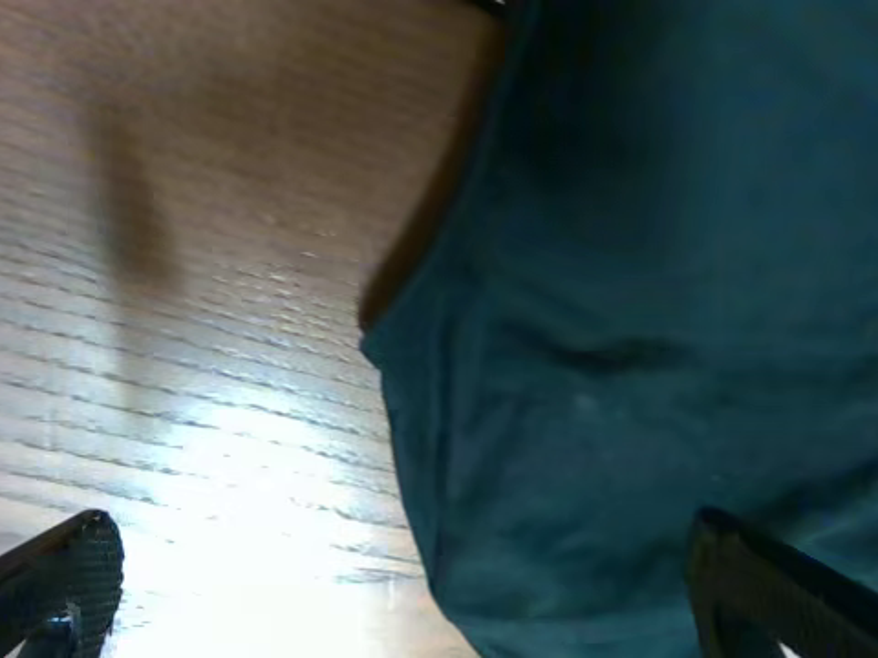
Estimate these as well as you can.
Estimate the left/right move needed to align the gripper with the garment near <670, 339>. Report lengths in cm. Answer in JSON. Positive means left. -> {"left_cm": -8.1}
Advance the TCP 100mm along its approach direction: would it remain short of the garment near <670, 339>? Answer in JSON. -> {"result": false}
